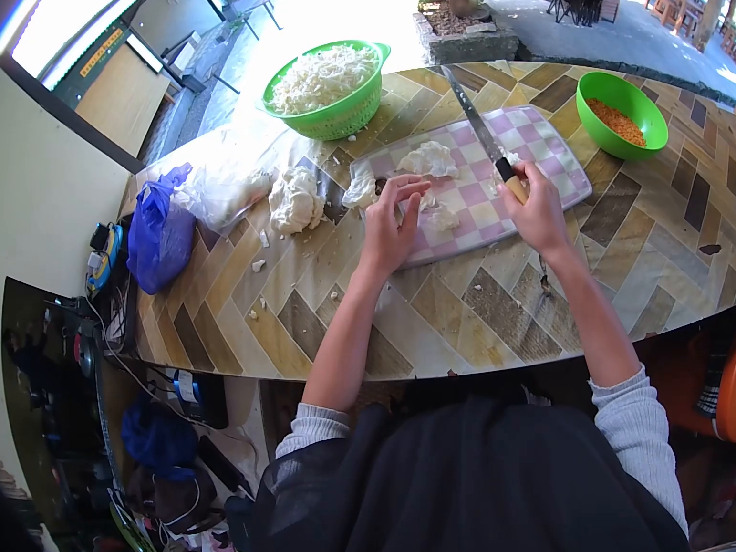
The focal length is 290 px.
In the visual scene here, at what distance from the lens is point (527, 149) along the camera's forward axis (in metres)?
0.387

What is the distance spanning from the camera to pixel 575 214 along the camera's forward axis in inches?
14.11

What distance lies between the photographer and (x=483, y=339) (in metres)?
0.356

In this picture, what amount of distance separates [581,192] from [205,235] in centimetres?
69.2

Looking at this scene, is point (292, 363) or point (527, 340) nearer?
point (527, 340)

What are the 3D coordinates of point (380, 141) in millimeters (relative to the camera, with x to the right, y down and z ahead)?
(20, -236, 479)

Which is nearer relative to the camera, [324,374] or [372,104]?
[324,374]

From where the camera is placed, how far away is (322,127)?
0.429 metres

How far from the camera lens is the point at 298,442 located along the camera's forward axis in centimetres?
27.5

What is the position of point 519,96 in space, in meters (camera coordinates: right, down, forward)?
(0.285, -0.348, 0.432)

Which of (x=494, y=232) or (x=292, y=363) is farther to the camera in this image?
(x=292, y=363)

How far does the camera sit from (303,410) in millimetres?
334

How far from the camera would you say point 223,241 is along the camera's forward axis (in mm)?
519

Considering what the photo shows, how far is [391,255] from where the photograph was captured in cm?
35.0

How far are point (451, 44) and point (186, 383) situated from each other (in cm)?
232.6

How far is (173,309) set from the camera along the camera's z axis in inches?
20.41

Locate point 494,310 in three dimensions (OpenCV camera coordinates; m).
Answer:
(0.166, 0.046, 0.361)

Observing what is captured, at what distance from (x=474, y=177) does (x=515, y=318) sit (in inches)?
8.49

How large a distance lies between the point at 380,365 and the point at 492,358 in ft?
0.488

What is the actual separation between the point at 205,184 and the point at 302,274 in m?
0.227

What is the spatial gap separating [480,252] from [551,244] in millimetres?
119
